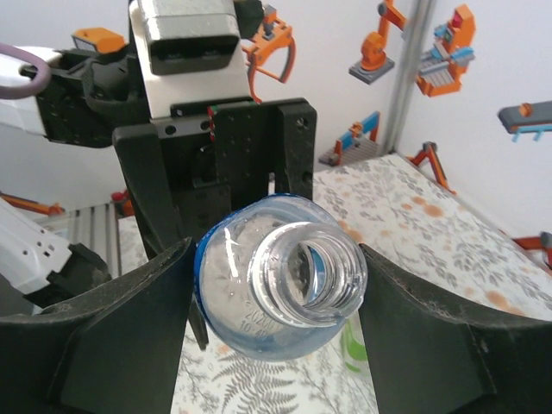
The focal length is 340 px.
Measured left/right from the fingertips, the blue-labelled bottle seen at x=282, y=275 sits 3 mm to the right.
